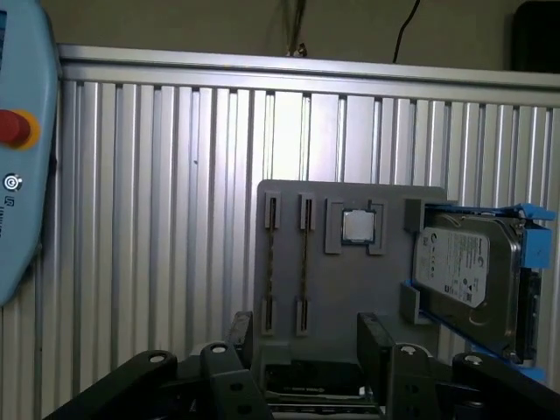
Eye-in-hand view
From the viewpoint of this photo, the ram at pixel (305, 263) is 37 cm away.
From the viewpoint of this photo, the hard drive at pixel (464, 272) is 28 cm away.
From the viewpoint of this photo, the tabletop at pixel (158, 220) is 37 cm away.
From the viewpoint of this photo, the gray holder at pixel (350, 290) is 37 cm away.
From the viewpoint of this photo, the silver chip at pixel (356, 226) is 36 cm away.
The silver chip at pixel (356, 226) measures 3 cm across.
